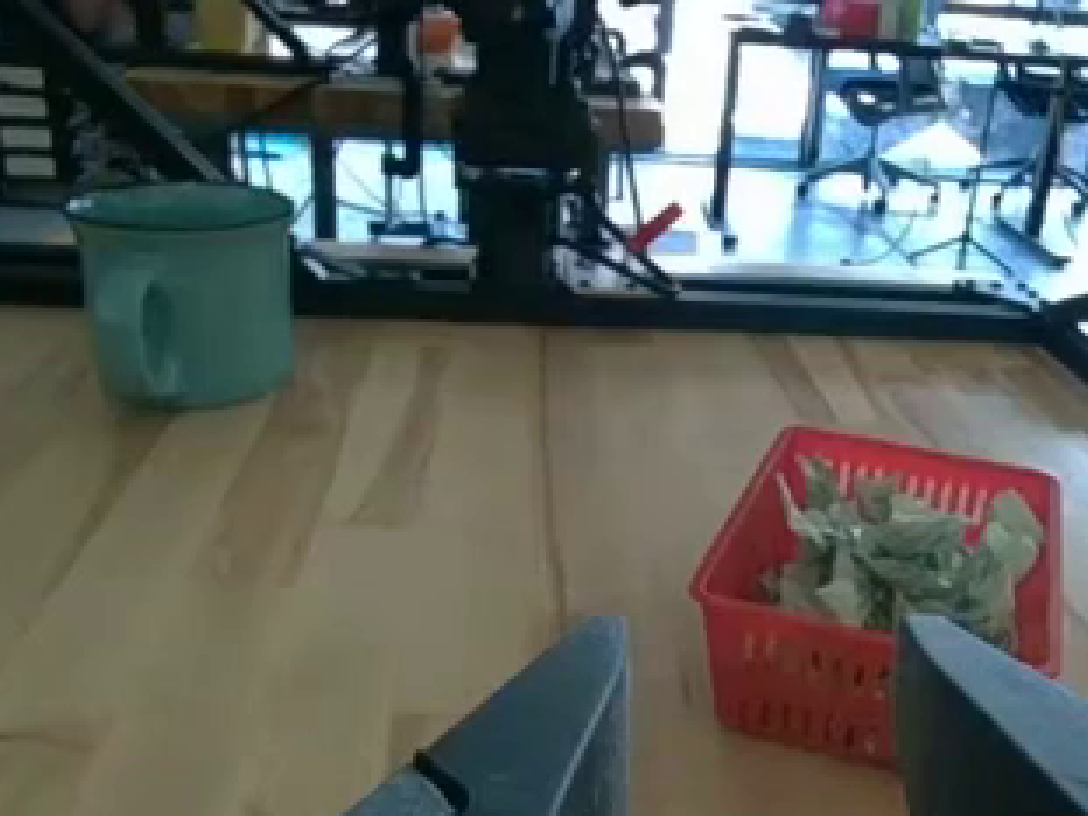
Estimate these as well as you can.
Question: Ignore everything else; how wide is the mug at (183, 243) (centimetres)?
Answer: 9.5 centimetres.

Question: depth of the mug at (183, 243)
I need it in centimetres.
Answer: 54.1 centimetres.

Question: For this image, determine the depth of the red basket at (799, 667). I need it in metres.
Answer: 0.355 metres.

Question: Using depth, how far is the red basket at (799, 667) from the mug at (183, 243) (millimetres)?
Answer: 373 millimetres.

